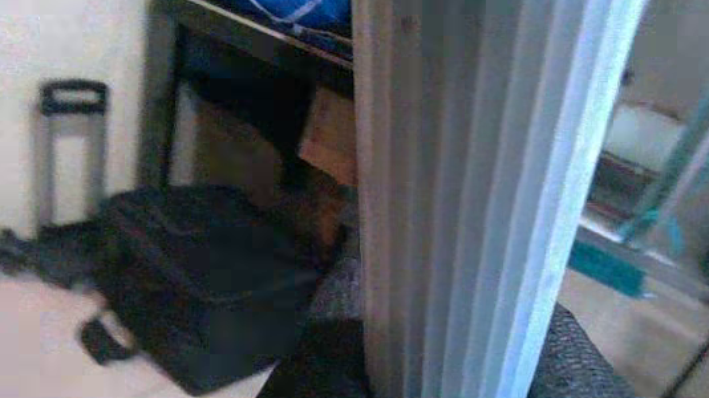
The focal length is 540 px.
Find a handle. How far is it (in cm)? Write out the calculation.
Pixel: (56, 94)
Endpoints: (39, 98), (108, 95)
Span in pixels = √((108 − 39)² + (98 − 95)²) = 69 px
Physical span ≈ 13.5 cm
Depth = focal length × physical span / span in pixels = 540 × 13.5 / 69 = 105.7 cm
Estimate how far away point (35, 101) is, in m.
1.082
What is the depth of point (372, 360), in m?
0.066
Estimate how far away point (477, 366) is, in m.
0.059
